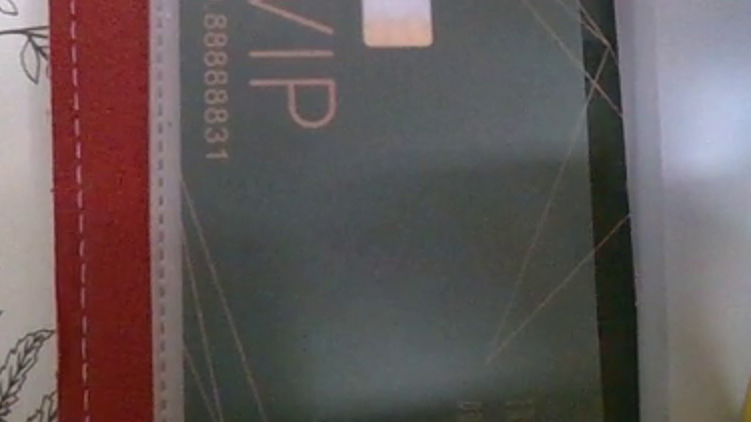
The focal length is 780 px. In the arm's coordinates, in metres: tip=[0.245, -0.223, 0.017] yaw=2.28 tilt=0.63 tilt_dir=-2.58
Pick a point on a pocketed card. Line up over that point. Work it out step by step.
Pocketed card: pixel (403, 415)
Where the gripper would land: (360, 400)
Error right in the image ~ 0.005 m
Error up in the image ~ -0.002 m
Image right, in the arm's axes = (cos(yaw), sin(yaw)) = (cos(2.28), sin(2.28)) = (-0.651, 0.759)
Image up, in the arm's axes = (-sin(yaw), cos(yaw)) = (-0.759, -0.651)
Move = error right * image right + error up * image up = 0.005 * (-0.651, 0.759) + (-0.002) * (-0.759, -0.651) = (-0.002, 0.005) m
New position = tip + move = (0.245, -0.223) + (-0.002, 0.005) = (0.243, -0.218) m
Distance to move = sqrt((-0.002)**2 + 0.005**2) = 0.005 m
Already lined up (within 0.02 m)? 0.005 < 0.02, so yes
